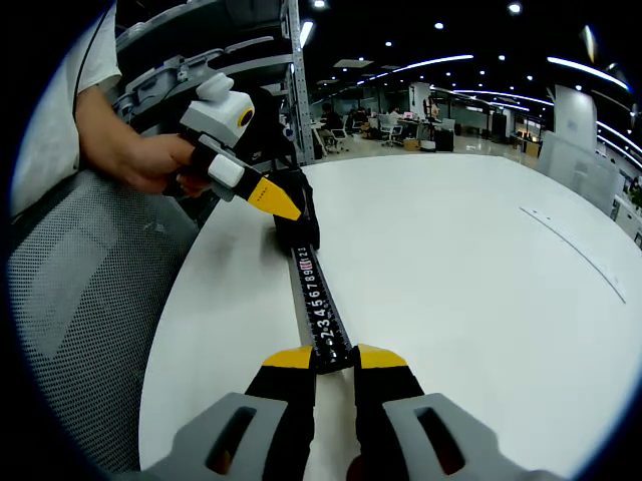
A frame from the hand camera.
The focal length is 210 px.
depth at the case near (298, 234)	220mm.
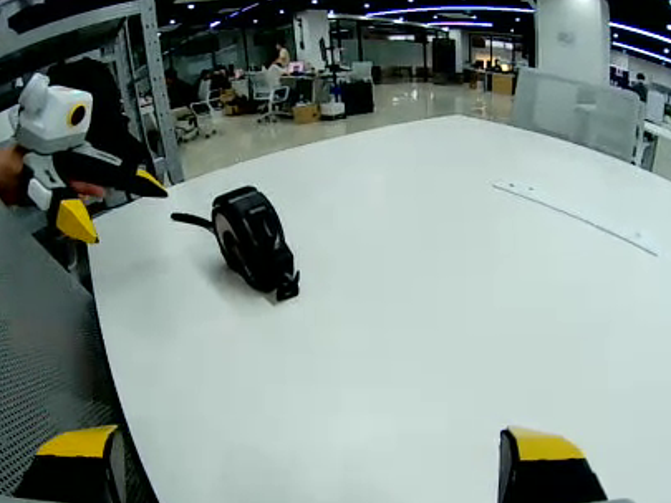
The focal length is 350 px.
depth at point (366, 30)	5533mm.
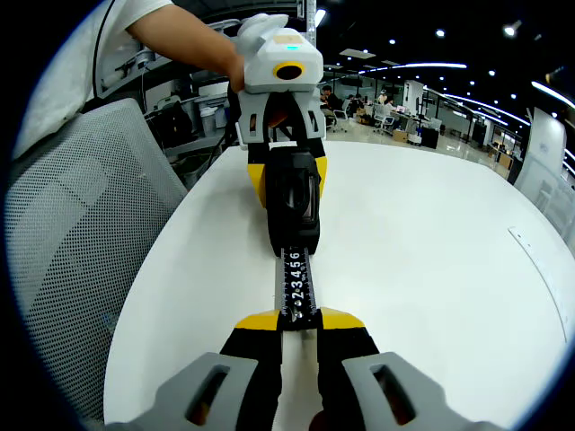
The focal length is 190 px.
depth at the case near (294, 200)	156mm.
